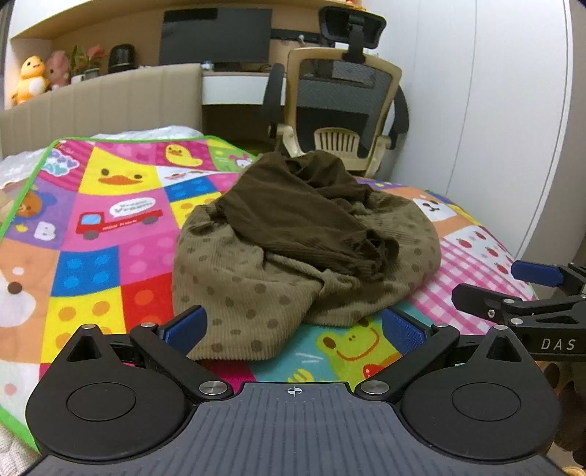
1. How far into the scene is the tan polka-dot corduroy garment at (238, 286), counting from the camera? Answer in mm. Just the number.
241
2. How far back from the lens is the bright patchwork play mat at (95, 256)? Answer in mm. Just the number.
296
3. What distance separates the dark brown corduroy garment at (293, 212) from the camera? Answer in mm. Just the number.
381
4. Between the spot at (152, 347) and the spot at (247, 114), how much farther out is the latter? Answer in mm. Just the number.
1430
